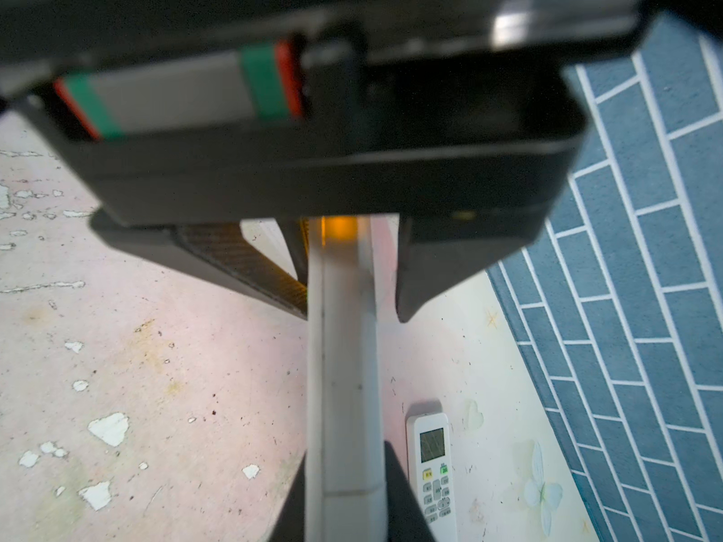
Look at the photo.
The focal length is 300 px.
From the camera, how far is the white remote at (433, 471) in meters?
0.318
how far the white remote at (433, 471) from the point at (547, 330)
Use meters.
0.296
How far away from the viewer does the point at (47, 341) sit in meters?
0.175
